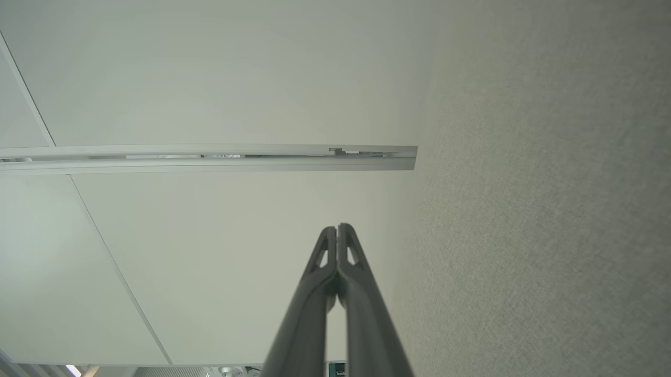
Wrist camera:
### Camera distance of pixel x=587, y=308?
A. 121 mm
B. 78 mm
A

### Camera distance of pixel x=242, y=214?
A. 1354 mm
B. 780 mm
B

### Camera distance of pixel x=89, y=119?
A. 1265 mm
B. 636 mm
B

### Camera distance of pixel x=180, y=331?
A. 490 mm
B. 1002 mm
C. 2049 mm
D. 240 mm
B

### Camera distance of pixel x=548, y=73?
A. 102 mm
B. 153 mm
B

### Camera distance of pixel x=141, y=217?
A. 771 mm
B. 367 mm
C. 175 mm
D. 83 mm
A

### How far is it from pixel x=89, y=119 over to pixel x=141, y=217?
A. 39 mm
B. 290 mm
C. 76 mm
D. 148 mm
B

### Tell me the distance from the camera to pixel x=478, y=254.
A. 144 mm
B. 222 mm
B

